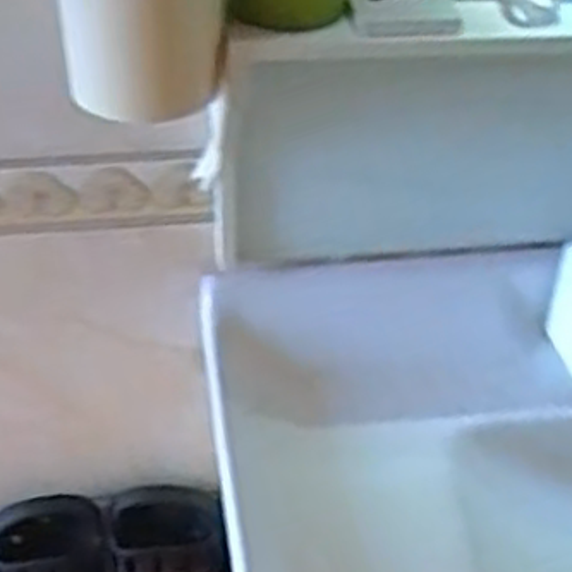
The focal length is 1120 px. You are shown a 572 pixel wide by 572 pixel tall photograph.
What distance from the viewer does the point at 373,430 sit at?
840 millimetres

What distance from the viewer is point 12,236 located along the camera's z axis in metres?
0.851

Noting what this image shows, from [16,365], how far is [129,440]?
0.121 meters

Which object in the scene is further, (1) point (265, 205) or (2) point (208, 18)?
(1) point (265, 205)

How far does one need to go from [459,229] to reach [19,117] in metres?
0.347

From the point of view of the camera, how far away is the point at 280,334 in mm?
898

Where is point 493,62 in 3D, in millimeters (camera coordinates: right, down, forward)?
(136, -146, 719)

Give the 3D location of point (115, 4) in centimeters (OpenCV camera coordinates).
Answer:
(-9.7, -16.1, 63.3)

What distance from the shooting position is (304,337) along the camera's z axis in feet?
2.956

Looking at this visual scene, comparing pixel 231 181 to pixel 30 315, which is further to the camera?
pixel 30 315

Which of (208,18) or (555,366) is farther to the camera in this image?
(555,366)

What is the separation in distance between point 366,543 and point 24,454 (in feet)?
1.068

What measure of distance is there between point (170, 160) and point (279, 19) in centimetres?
16.7

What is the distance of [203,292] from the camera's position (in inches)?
34.24

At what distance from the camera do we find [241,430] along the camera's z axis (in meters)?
0.859

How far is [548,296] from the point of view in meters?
0.913

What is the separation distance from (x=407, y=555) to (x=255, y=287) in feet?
0.762

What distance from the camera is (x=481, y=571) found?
2.616 ft

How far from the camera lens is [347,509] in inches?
32.13

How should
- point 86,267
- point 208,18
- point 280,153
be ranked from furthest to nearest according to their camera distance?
point 86,267 > point 280,153 > point 208,18

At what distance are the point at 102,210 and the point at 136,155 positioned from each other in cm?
5.7

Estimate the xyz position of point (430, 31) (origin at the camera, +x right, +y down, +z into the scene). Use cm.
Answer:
(9.0, -15.8, 68.5)

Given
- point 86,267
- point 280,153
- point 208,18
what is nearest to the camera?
point 208,18
